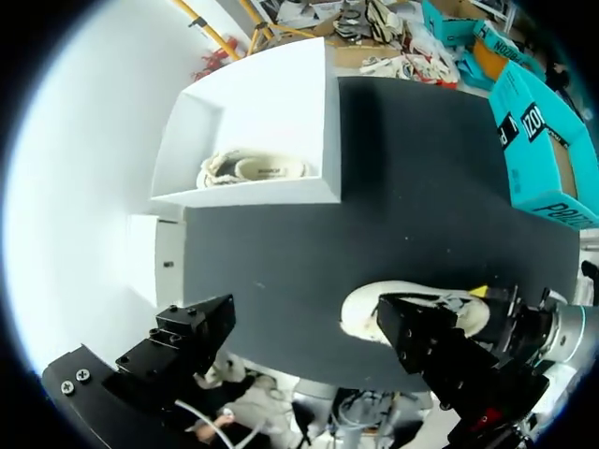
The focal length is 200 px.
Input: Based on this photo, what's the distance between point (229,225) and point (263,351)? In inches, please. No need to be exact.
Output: Somewhere around 12 in.
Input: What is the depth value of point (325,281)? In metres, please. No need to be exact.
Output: About 0.35 m.
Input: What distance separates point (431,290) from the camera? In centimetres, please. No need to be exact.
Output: Somewhere near 27 cm.
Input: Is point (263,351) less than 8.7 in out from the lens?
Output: no
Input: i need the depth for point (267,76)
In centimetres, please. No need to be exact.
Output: Its depth is about 34 cm.
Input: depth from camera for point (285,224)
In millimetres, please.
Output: The camera is 376 mm from point (285,224).
